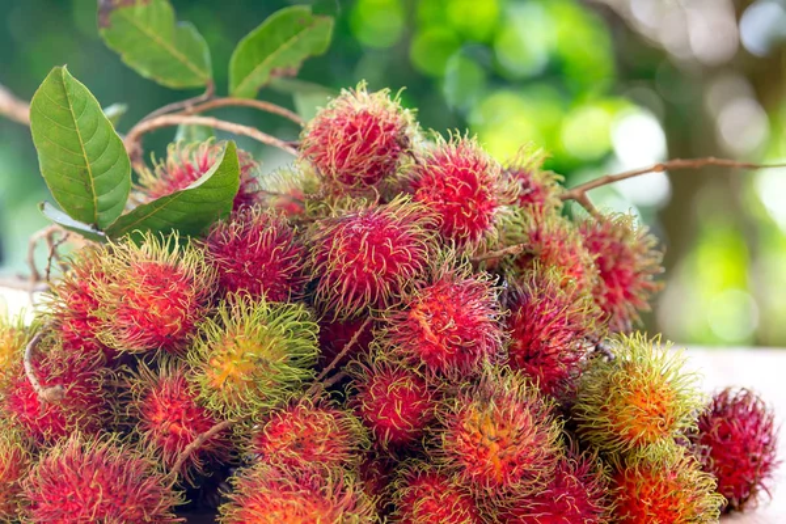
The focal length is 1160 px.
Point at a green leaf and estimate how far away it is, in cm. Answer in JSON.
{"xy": [79, 151], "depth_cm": 54.2}
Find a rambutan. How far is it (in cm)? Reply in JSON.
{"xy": [636, 396], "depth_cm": 50.9}
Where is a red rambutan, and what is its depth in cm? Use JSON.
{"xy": [498, 435], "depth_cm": 48.0}
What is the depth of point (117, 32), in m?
0.76
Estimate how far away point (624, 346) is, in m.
0.53
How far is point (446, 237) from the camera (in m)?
0.53
